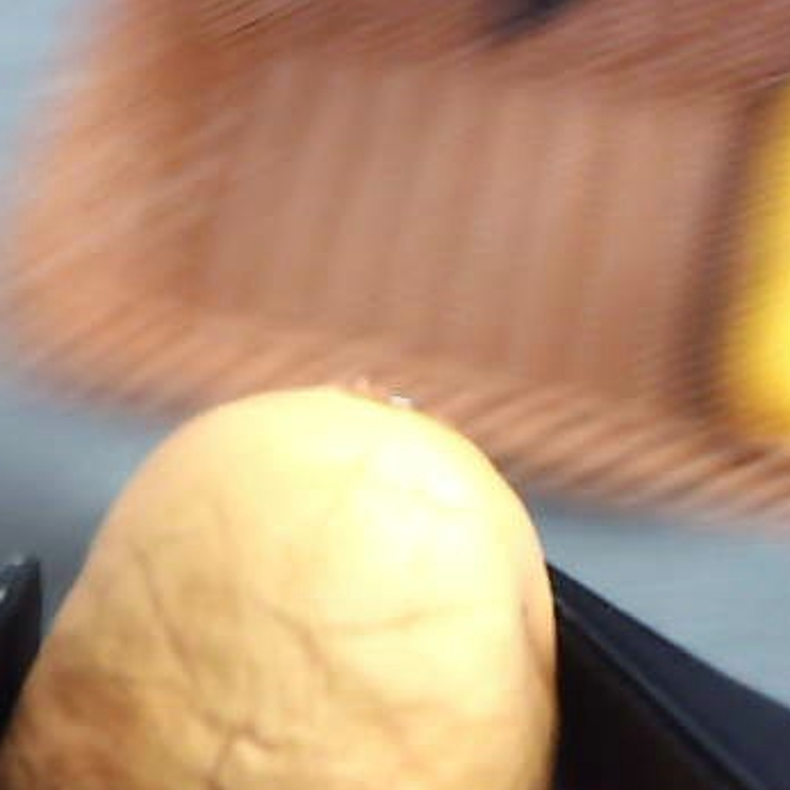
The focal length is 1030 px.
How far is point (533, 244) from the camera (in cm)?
37.6
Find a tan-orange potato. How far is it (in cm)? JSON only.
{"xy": [290, 665], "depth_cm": 8.7}
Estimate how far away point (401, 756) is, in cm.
8.6
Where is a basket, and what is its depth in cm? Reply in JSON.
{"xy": [438, 201], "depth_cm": 38.9}
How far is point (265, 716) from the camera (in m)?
0.086
